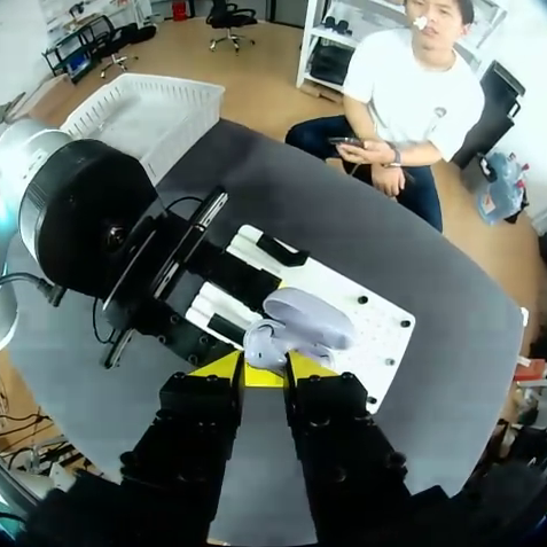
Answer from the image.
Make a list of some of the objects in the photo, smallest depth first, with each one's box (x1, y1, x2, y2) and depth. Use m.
1. white mounting plate: [186, 226, 415, 413]; 0.313 m
2. white plastic basket: [61, 73, 225, 185]; 0.417 m

